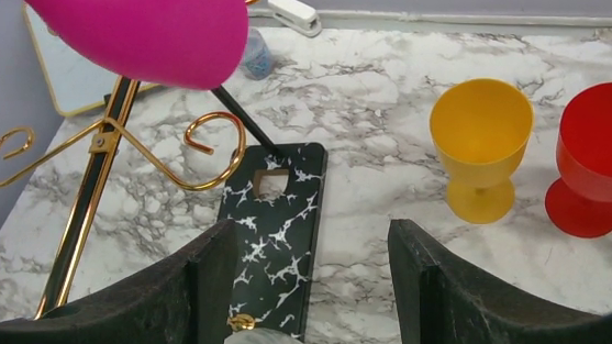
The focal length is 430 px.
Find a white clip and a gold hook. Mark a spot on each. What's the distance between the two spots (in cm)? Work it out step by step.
White clip: pixel (295, 14), depth ≈ 67.2 cm
Gold hook: pixel (100, 144), depth ≈ 31.1 cm
Gap in the image plane ≈ 25.1 cm
Depth gap = 67.2 − 31.1 = 36.1 cm
Total distance = √(gap in the image plane² + depth gap²) = √(25.1² + 36.1²) = 44.0 cm
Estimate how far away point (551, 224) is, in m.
0.464
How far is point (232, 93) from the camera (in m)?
0.691
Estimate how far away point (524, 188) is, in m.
0.489
